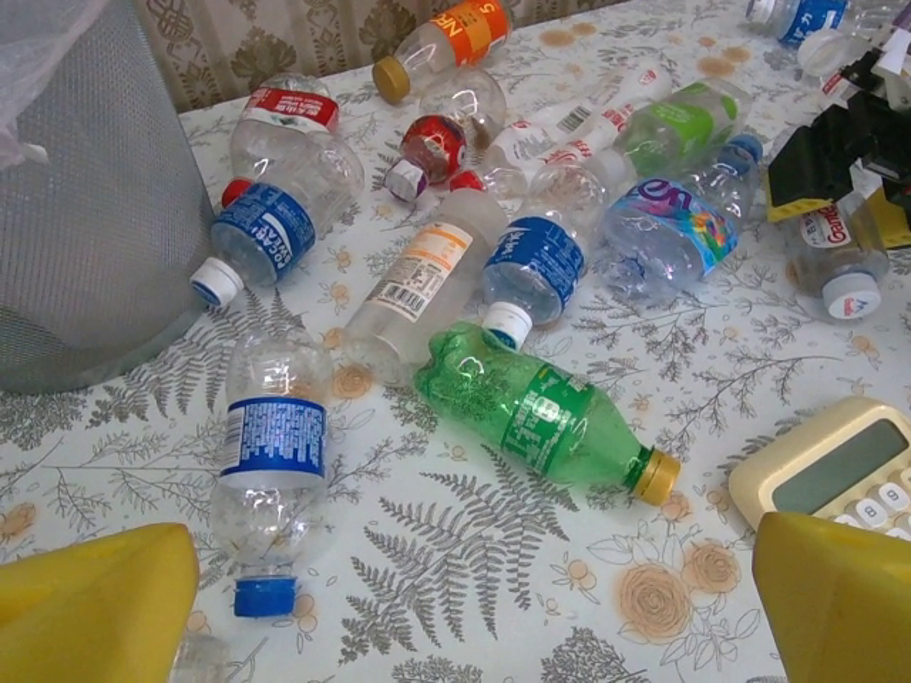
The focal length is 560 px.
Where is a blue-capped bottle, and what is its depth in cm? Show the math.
Position in the image: (271, 490)
Edges: (262, 616), (275, 336)
Size in pixels = sqrt((275 - 262)^2 + (616 - 336)^2) = 280 px
Physical size: about 15.5 cm
Distance = focal length * physical size / size in pixels = 560 * 15.5 / 280 = 31.0 cm
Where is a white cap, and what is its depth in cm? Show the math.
Position in the image: (851, 295)
Edges: (844, 275), (858, 317)
Size in pixels = sqrt((858 - 844)^2 + (317 - 275)^2) = 44 px
Physical size: about 3.2 cm
Distance = focal length * physical size / size in pixels = 560 * 3.2 / 44 = 40.7 cm
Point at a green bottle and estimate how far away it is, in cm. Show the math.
Position in the image: (548, 419)
Edges: (431, 359), (672, 483)
Size in pixels = sqrt((672 - 431)^2 + (483 - 359)^2) = 271 px
Physical size: about 15.2 cm
Distance = focal length * physical size / size in pixels = 560 * 15.2 / 271 = 31.4 cm
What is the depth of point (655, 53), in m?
0.625
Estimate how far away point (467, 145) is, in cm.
49.3
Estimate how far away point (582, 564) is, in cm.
31.6
